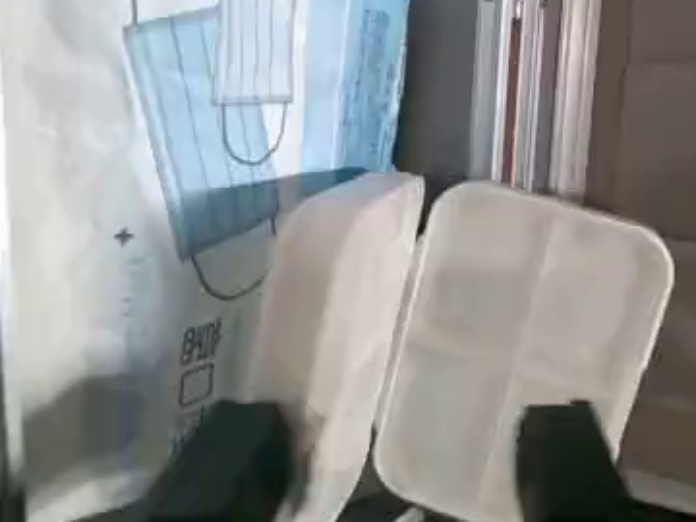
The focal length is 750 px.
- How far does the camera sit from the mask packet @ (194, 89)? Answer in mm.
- 172 mm
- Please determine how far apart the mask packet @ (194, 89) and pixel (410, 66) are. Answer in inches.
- 4 in
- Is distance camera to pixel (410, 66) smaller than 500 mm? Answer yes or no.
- yes
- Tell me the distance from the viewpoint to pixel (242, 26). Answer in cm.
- 18 cm
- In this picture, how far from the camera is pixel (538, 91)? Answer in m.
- 0.24 m
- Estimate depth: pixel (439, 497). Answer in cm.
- 23 cm
